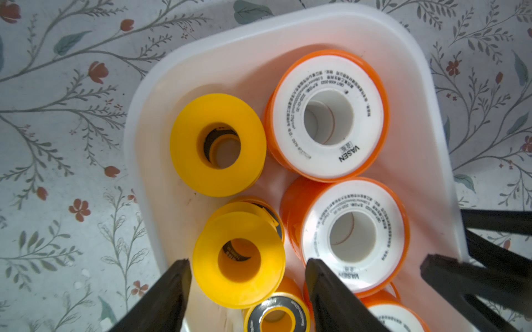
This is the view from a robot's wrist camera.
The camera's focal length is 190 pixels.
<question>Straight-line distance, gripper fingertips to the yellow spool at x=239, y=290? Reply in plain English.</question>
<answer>The separation between the fingertips and the yellow spool at x=239, y=290 measures 0.023 meters.</answer>
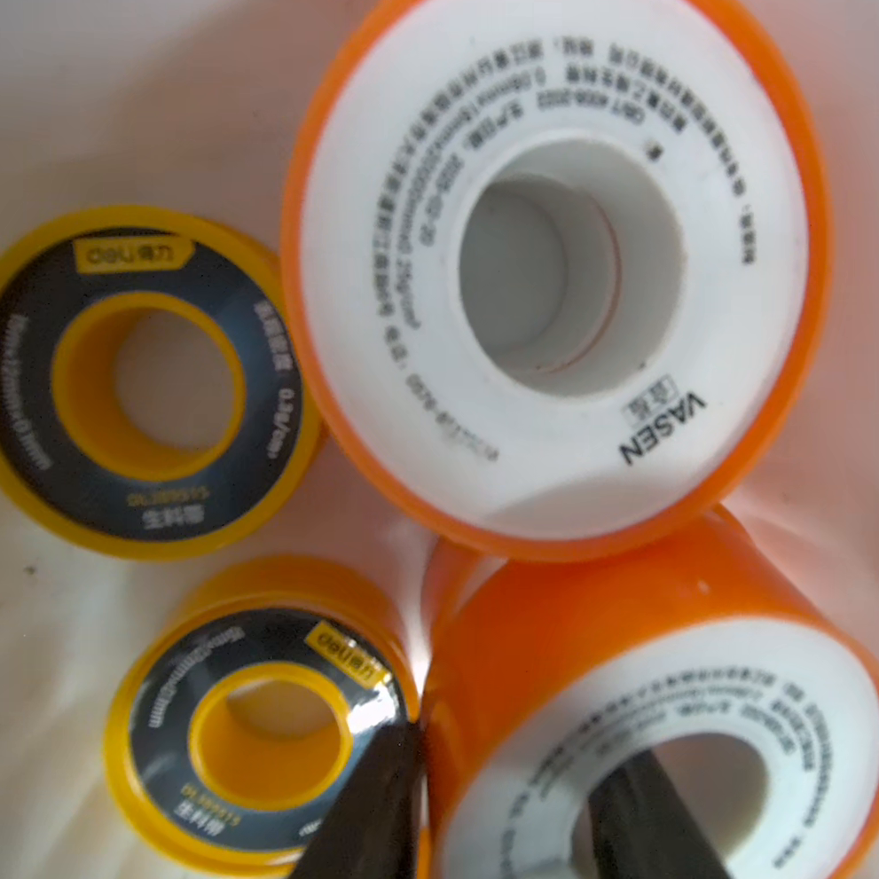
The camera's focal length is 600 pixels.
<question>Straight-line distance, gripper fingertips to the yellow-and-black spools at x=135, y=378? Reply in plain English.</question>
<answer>The separation between the fingertips and the yellow-and-black spools at x=135, y=378 measures 0.089 meters.</answer>
